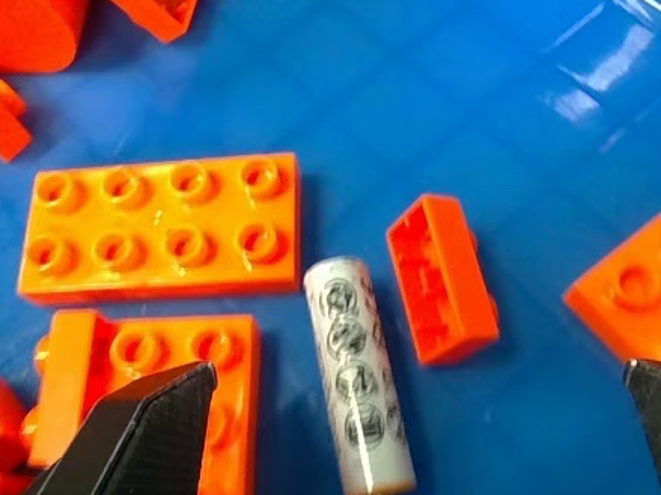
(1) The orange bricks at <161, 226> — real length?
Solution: ~60 millimetres
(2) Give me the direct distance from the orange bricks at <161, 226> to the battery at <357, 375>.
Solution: ~55 millimetres
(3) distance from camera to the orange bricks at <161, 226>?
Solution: ~130 millimetres
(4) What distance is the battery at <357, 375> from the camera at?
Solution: ~114 millimetres
